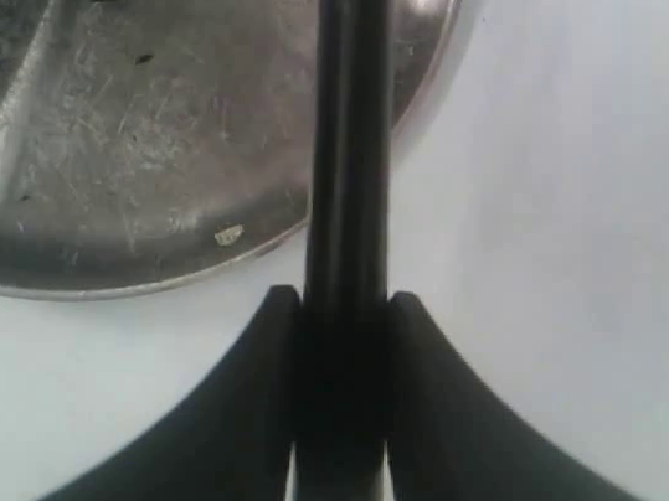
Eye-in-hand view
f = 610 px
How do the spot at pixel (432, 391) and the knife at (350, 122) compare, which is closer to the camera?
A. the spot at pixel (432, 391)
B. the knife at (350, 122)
A. the spot at pixel (432, 391)
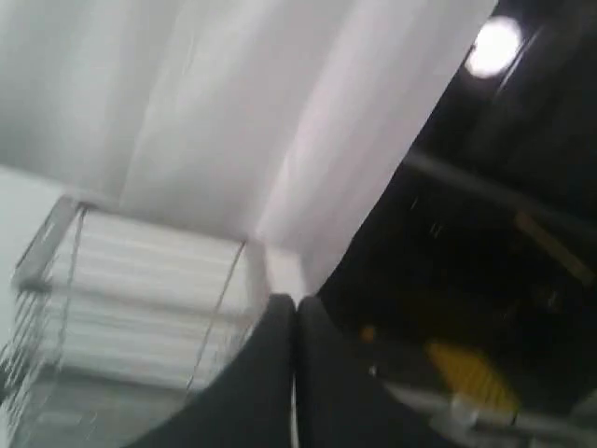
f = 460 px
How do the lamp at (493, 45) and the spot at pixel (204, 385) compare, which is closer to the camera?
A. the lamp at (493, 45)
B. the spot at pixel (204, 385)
B. the spot at pixel (204, 385)
